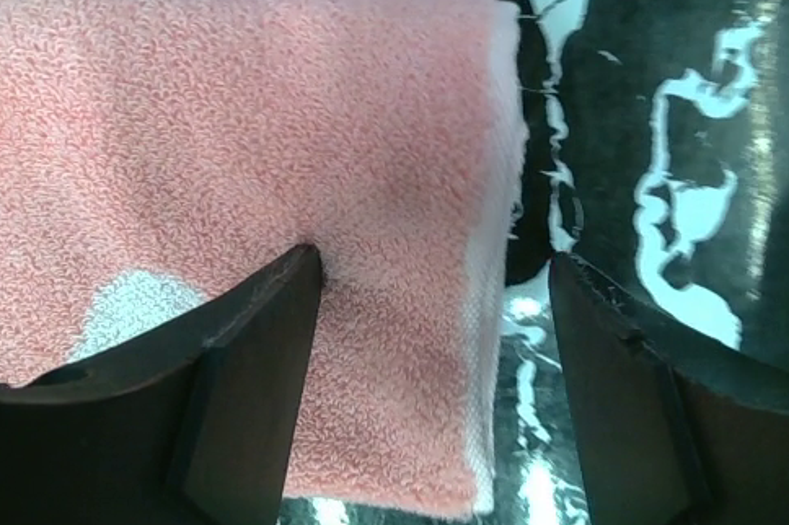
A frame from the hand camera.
**Question:** If the hand keeps moving straight where it points, how far until the fingertips are level with the pink towel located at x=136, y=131?
**Answer:** 1.5cm

**Question:** Sideways distance, fingertips to the pink towel?
**Answer:** 6.4cm left

